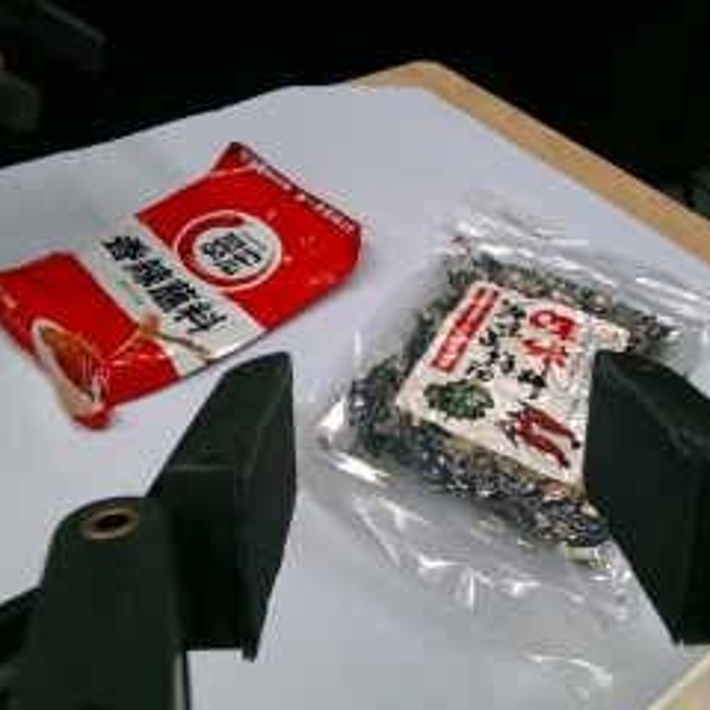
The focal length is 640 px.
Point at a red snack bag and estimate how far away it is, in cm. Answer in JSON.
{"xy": [122, 312], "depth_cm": 38.3}
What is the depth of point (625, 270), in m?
0.42
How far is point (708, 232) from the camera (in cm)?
49.8
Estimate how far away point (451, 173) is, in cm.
51.7
